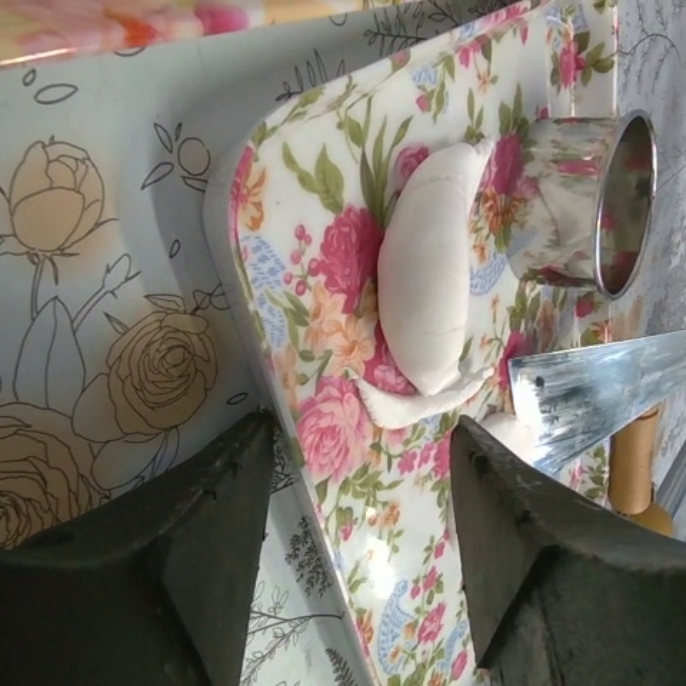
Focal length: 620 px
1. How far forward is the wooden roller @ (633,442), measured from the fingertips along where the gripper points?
Roughly 13.4 cm ahead of the tips.
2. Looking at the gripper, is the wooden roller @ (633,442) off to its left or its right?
Right, that's it.
